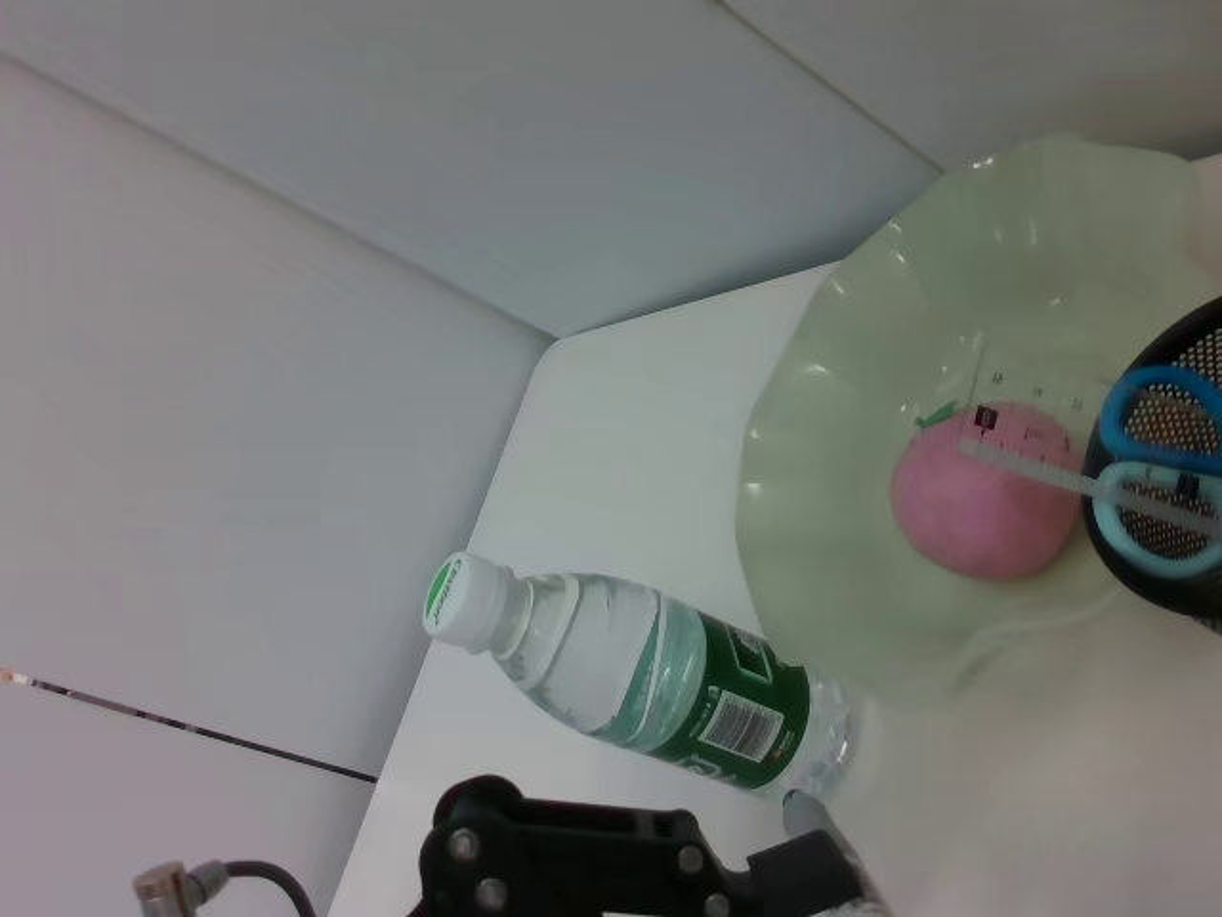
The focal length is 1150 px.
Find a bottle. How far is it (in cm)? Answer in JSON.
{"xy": [650, 677], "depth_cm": 41.6}
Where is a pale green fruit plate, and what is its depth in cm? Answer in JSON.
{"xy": [860, 383], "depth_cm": 49.8}
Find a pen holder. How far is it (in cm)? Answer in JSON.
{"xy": [1188, 348], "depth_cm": 28.8}
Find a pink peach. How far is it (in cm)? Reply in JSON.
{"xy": [974, 505], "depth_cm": 39.0}
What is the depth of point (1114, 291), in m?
0.43
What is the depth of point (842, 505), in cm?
48.7
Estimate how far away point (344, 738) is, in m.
0.84
